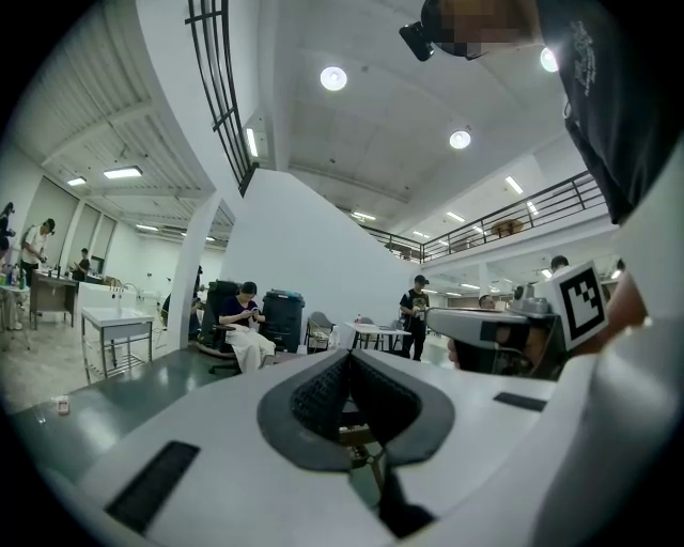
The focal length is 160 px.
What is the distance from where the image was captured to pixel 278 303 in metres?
2.089

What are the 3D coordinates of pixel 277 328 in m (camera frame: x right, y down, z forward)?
(-0.931, 0.762, 2.028)

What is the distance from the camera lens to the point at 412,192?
6.445m

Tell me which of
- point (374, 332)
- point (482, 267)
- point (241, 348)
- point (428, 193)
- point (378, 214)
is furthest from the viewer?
point (378, 214)

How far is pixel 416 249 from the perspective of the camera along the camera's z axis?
6162 millimetres

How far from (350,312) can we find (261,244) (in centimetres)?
217.1

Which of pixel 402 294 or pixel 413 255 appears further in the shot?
pixel 413 255

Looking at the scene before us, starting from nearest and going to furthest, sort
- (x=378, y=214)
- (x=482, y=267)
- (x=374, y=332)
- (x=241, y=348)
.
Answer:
(x=241, y=348) < (x=374, y=332) < (x=482, y=267) < (x=378, y=214)

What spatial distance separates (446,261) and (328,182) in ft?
18.176

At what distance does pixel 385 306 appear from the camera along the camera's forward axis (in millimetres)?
3483

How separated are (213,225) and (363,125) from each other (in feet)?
17.199

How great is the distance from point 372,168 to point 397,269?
4358 mm

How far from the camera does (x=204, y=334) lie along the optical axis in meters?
1.720

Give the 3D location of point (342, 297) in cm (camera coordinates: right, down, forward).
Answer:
(-6.8, 49.6, 316.0)

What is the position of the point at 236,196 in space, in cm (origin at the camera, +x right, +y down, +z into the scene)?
(-200.5, -140.9, 247.0)

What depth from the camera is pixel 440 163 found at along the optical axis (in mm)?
4637

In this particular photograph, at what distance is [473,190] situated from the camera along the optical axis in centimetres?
467.8

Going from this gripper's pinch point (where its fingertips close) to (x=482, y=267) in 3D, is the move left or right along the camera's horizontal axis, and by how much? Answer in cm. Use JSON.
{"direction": "right", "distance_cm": 349.2}

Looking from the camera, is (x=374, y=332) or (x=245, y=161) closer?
(x=374, y=332)

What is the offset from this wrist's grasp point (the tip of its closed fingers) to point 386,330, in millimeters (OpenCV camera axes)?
(477, 648, 1737)

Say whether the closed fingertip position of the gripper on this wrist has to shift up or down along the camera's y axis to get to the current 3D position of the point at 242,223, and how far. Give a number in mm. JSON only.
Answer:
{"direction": "up", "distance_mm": 1002}

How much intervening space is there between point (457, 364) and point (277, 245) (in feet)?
10.362

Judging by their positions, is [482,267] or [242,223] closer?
[242,223]

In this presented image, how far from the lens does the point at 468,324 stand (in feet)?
0.444

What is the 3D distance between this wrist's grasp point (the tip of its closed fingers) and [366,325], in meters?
2.131

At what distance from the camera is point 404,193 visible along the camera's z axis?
6556 millimetres

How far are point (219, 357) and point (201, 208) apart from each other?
82.24 inches
